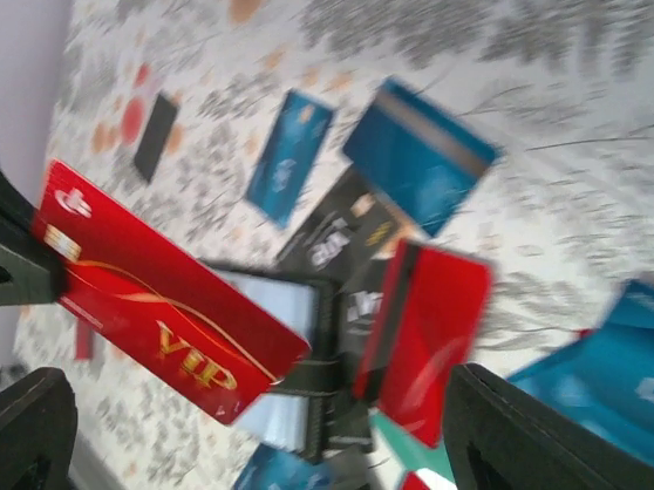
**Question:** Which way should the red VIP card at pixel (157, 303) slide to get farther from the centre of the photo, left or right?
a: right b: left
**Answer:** b

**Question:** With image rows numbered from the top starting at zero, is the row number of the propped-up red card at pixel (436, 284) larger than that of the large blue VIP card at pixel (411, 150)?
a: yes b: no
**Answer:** a

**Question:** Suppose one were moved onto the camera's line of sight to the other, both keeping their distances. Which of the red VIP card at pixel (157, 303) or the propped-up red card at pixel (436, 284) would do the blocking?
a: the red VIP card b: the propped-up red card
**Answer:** a

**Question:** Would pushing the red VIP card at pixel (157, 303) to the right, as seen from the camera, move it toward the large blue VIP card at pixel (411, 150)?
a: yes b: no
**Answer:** a

